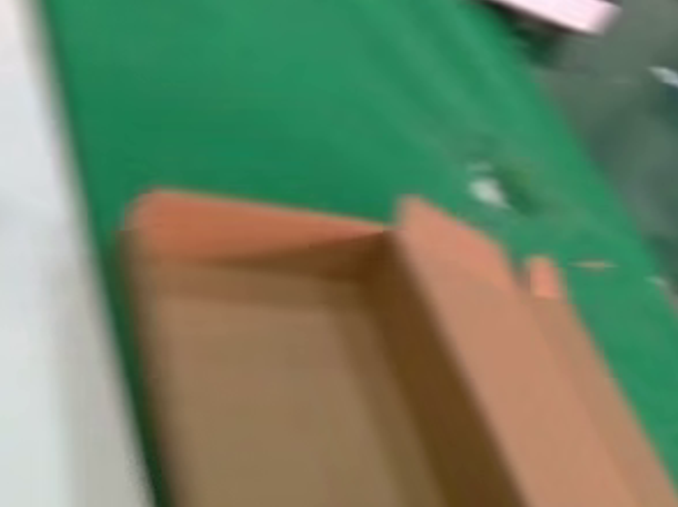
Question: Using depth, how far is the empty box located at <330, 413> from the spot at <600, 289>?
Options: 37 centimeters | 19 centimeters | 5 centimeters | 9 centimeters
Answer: 37 centimeters

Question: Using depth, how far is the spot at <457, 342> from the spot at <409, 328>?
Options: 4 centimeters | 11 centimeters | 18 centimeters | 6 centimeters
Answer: 4 centimeters

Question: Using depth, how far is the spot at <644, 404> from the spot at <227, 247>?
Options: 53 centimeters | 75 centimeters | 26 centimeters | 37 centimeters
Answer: 37 centimeters

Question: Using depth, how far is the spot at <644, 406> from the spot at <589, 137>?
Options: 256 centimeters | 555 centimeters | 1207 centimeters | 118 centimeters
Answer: 256 centimeters

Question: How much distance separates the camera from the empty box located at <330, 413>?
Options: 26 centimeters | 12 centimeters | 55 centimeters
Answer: 55 centimeters

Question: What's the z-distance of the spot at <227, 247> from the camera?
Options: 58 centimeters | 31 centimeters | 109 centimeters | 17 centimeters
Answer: 58 centimeters

